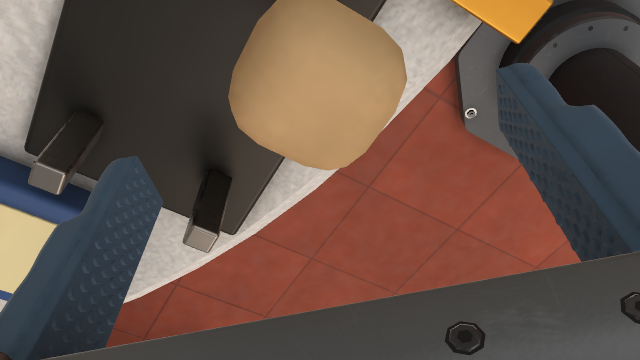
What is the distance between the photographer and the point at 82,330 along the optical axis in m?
0.113

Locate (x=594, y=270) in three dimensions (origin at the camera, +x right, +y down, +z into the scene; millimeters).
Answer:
(35, 12, 64)

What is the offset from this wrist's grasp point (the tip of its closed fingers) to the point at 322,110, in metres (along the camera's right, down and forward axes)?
(0.002, -0.011, 0.015)

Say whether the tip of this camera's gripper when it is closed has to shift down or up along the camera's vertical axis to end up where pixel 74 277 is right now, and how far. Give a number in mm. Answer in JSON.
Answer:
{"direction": "down", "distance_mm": 35}

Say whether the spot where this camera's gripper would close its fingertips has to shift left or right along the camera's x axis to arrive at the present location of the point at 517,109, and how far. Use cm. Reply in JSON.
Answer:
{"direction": "right", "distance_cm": 5.2}

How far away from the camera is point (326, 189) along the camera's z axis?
129.4 centimetres

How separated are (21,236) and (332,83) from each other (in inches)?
10.00

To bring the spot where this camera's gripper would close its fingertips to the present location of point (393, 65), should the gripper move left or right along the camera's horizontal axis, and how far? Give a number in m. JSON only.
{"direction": "right", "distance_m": 0.027}

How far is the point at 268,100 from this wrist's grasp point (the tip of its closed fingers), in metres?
0.026

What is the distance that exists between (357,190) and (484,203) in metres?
0.346

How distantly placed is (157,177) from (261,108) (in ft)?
0.526

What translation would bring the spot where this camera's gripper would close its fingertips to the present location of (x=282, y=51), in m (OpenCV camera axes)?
(-0.011, -0.029, 0.006)

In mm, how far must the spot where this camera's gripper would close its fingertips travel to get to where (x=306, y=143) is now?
23

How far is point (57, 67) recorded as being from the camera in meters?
0.264

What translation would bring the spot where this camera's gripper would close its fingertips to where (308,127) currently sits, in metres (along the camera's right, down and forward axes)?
(-0.002, -0.006, 0.019)

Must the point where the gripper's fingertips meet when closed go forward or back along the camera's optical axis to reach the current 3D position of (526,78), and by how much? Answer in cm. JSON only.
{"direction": "back", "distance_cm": 2.4}

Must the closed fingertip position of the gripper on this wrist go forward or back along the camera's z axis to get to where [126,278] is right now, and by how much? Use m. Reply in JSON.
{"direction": "back", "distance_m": 0.020}

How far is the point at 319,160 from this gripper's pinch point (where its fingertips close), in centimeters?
3.0

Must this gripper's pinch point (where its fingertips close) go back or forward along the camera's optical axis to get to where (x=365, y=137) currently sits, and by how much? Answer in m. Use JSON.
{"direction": "forward", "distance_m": 0.026}

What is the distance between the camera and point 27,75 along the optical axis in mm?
277
